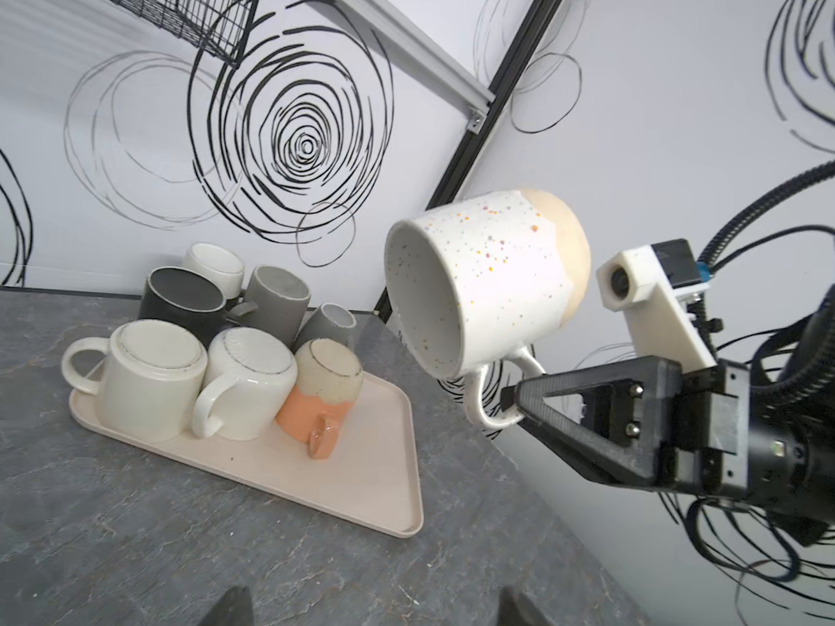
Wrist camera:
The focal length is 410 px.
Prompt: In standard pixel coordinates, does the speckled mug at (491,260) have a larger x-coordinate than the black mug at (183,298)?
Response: yes

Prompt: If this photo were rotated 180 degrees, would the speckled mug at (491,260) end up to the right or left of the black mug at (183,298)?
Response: left

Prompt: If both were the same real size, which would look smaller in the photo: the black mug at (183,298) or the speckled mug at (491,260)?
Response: the black mug

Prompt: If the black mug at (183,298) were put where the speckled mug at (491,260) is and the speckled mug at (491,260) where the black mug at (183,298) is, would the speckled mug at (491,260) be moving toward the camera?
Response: no

